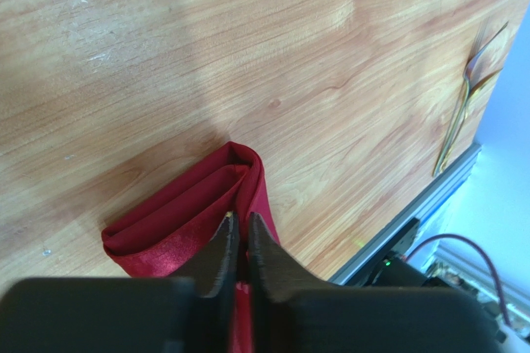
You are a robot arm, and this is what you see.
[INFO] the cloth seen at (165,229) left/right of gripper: left
